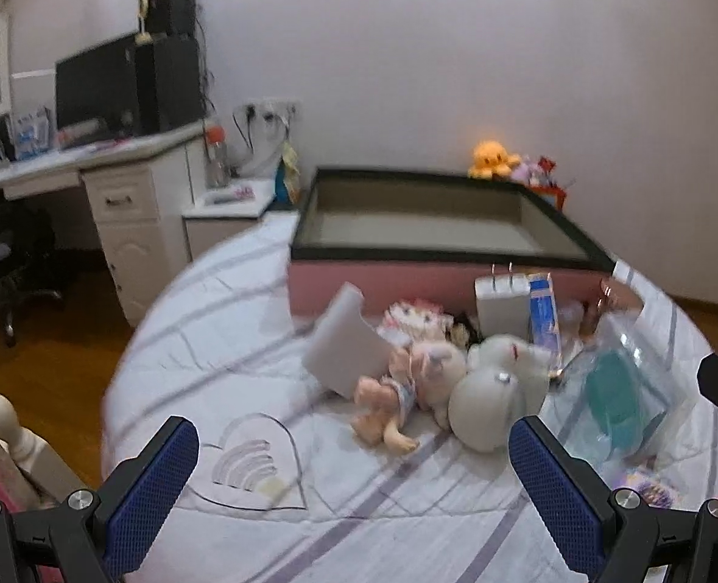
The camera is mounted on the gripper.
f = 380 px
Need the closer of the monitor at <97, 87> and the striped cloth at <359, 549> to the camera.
The striped cloth.
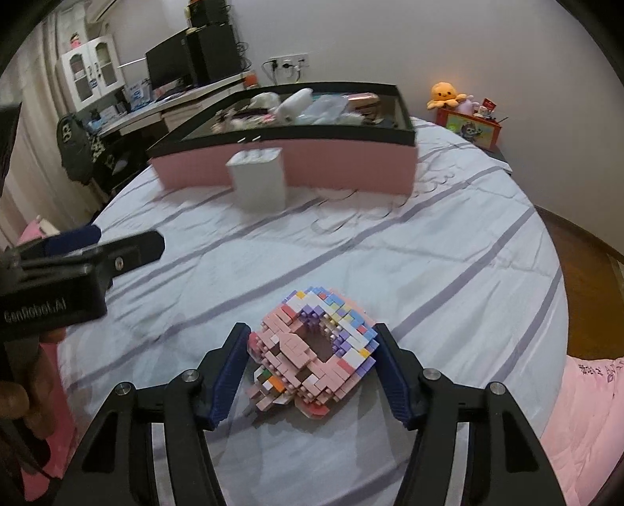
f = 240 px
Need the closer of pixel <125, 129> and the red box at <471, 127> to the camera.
The red box at <471, 127>.
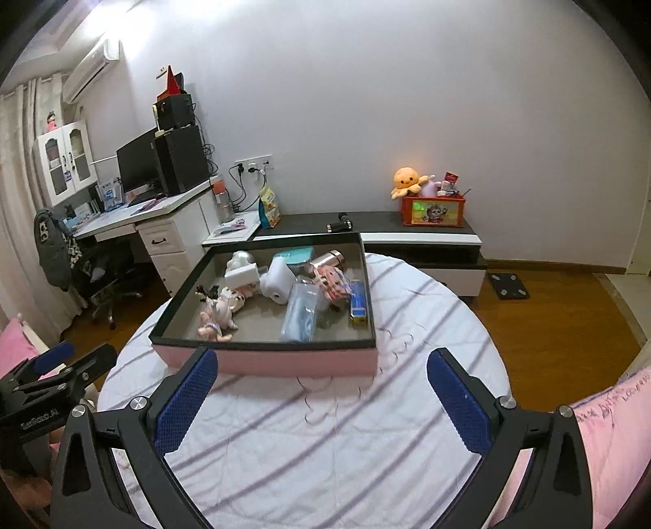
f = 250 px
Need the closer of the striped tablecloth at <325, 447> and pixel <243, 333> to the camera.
The striped tablecloth at <325, 447>.
